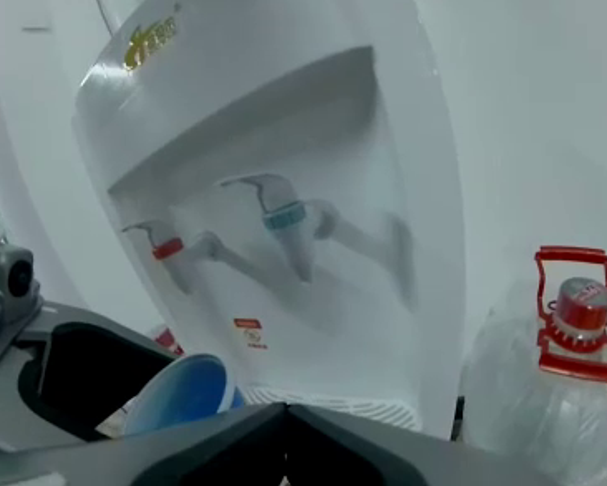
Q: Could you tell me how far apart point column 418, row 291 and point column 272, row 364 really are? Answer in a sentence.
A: In the real scene, point column 418, row 291 and point column 272, row 364 are separated by 19.1 centimetres, point to point.
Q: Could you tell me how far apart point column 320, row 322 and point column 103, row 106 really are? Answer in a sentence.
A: In the real scene, point column 320, row 322 and point column 103, row 106 are separated by 26.3 centimetres, point to point.
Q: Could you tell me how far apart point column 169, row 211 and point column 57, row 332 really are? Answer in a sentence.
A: In the real scene, point column 169, row 211 and point column 57, row 332 are separated by 15.1 centimetres, point to point.
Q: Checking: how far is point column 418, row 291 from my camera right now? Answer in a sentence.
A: The depth of point column 418, row 291 is 15.1 centimetres.
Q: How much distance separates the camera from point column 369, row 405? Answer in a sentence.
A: The camera sees point column 369, row 405 at a depth of 22.3 centimetres.
